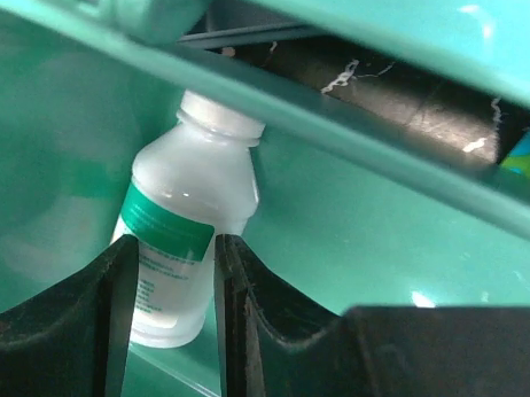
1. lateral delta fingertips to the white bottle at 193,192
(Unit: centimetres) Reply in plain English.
0.6 centimetres right to line up with the white bottle at 193,192.
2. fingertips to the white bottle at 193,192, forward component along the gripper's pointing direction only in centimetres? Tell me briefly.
I'd say 1.0 centimetres.
